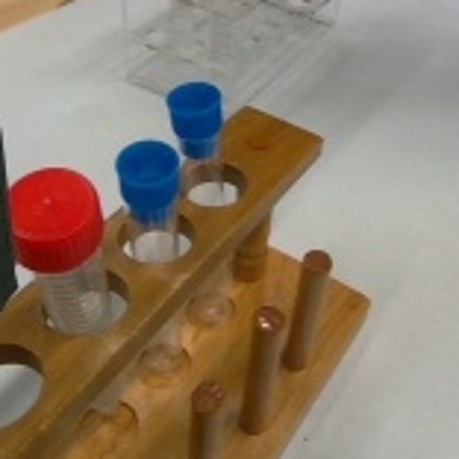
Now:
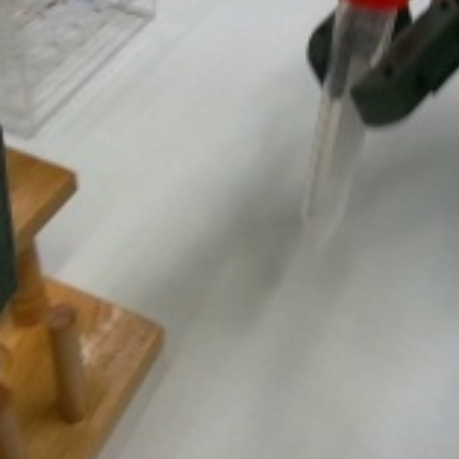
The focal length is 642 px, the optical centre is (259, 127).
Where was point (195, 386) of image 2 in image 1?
[398, 360]
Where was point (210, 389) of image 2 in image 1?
[412, 365]
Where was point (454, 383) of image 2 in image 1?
out of view
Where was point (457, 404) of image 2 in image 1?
out of view
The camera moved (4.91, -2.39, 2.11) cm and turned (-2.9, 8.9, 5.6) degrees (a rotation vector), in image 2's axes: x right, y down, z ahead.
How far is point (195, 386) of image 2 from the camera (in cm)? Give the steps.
Match in image 1: (398, 360)
Lens distortion: small
With the camera's turn undone = (398, 360) rotated by (2.9, -8.9, -5.6) degrees = (314, 310)
Disparity in x = 314 - 195 = 119 px
Pixels from centre = 314 - 259 = 55 px
Depth = (focal length × move right - pixels from centre × move ahead) / disparity = (642 × 4.91 - 55 × 2.11) / 119 = (3152.22 - 116.05) / 119 = 3036.17 / 119 = 25.5 cm
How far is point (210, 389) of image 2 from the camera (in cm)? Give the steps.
Match in image 1: (412, 365)
Lens distortion: small
With the camera's turn undone = (412, 365) rotated by (2.9, -8.9, -5.6) degrees = (328, 312)
Disparity in x = 328 - 210 = 118 px
Pixels from centre = 328 - 259 = 69 px
Depth = (focal length × move right - pixels from centre × move ahead) / disparity = (642 × 4.91 - 69 × 2.11) / 118 = (3152.22 - 145.59) / 118 = 3006.63 / 118 = 25.5 cm
